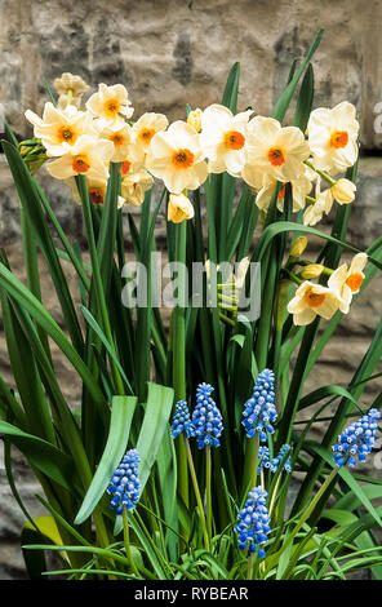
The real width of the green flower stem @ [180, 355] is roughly 8 mm.
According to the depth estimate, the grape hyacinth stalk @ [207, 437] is 826 mm from the camera.
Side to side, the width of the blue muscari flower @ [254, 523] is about 19 mm.
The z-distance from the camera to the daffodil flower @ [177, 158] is 830 mm.
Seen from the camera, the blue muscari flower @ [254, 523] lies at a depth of 752 mm.
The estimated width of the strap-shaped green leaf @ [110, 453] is 13 mm.
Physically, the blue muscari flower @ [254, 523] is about 43 mm in length.
